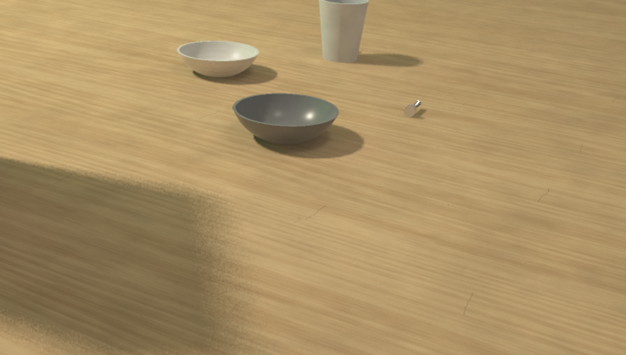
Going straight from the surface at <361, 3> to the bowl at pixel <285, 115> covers 11.7 inches.
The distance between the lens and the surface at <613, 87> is 42.6 inches.
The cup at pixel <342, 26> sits 43.4 inches from the camera.
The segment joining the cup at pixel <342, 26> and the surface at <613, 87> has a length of 14.8 inches.
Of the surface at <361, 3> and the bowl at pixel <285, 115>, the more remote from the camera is the surface at <361, 3>.
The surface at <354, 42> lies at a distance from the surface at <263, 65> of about 5.2 inches.
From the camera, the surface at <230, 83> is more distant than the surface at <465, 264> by 15.9 inches.
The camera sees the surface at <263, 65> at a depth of 42.9 inches.
